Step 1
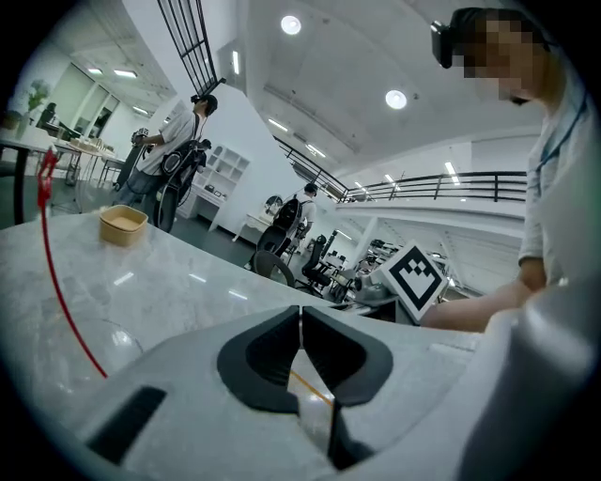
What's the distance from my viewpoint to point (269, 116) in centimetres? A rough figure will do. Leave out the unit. 453
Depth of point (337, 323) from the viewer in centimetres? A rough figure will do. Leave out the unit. 7
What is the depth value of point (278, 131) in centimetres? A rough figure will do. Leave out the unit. 474
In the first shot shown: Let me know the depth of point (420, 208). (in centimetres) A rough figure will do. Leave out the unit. 244
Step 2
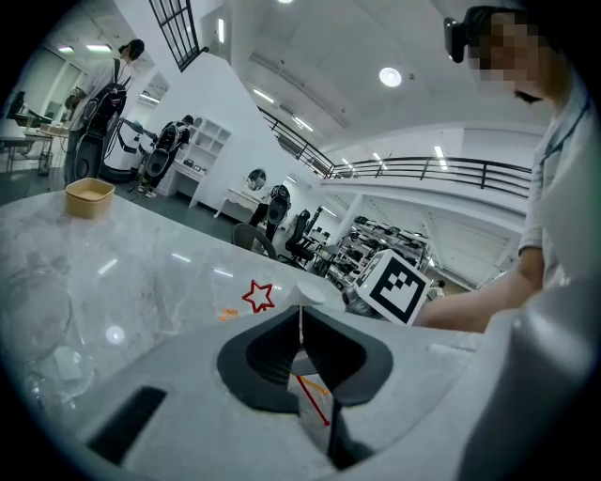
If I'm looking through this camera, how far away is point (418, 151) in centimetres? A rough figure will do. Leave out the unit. 285
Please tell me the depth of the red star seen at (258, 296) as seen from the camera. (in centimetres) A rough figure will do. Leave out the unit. 35
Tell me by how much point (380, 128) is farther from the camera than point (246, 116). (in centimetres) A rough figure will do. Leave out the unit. 89
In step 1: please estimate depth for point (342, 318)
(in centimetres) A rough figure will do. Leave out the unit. 8
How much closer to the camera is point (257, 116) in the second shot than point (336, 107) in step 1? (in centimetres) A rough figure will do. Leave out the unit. 119
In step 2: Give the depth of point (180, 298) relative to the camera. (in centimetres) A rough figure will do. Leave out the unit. 20
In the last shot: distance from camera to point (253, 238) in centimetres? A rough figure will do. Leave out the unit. 128
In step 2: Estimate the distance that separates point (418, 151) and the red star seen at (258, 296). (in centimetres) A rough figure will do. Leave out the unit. 484
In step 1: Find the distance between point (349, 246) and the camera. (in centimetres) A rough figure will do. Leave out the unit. 508
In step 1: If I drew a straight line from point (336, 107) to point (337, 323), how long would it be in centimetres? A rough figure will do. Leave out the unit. 615
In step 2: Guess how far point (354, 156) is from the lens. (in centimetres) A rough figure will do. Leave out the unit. 468
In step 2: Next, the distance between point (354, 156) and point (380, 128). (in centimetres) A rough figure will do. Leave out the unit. 138
